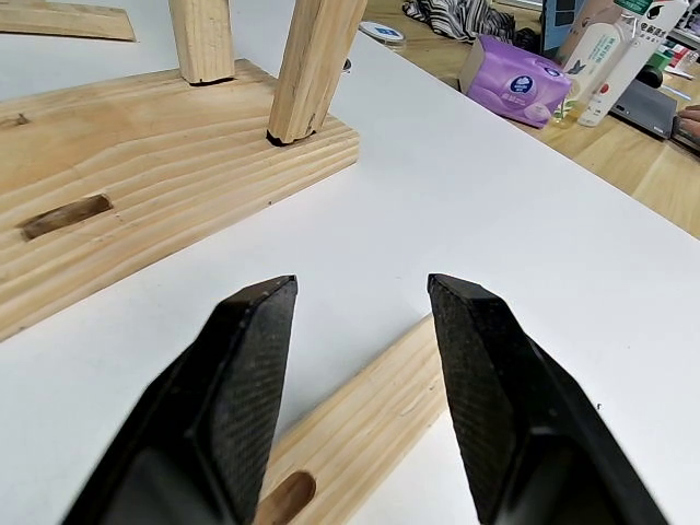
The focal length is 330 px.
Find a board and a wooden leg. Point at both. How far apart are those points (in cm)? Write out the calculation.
Board: at (336, 456), depth ~ 12.8 cm
Wooden leg: at (324, 24), depth ~ 17.9 cm
Gap in the image plane ~ 20.5 cm
Depth gap = 17.9 - 12.8 = 5.1 cm
Straight-line distance = sqrt(gap in the image plane**2 + depth gap**2) = sqrt(20.5**2 + 5.1**2) = 21.1 cm
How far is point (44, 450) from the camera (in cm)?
12.1
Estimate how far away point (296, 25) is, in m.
0.181
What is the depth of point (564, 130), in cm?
50.5
